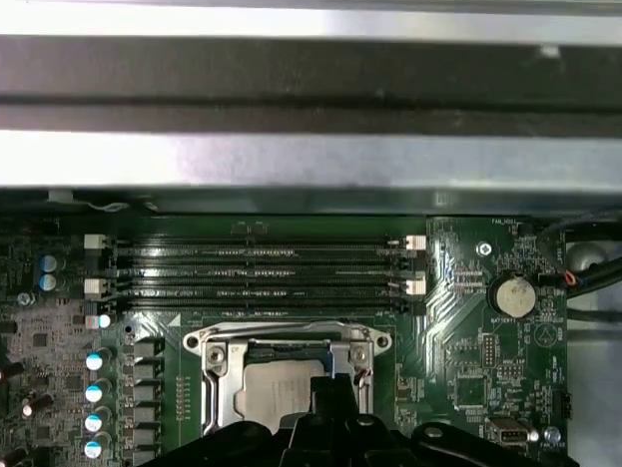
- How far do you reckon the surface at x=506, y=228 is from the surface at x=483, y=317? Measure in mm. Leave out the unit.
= 47
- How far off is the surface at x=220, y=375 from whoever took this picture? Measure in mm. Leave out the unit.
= 191
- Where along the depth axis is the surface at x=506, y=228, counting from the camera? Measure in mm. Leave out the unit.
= 202
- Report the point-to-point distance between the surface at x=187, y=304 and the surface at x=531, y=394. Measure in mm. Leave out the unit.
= 180
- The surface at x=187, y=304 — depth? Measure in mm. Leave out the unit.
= 194
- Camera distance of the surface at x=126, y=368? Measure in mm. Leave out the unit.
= 191
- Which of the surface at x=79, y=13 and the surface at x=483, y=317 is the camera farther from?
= surface at x=483, y=317
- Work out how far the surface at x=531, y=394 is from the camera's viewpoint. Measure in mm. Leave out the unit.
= 200
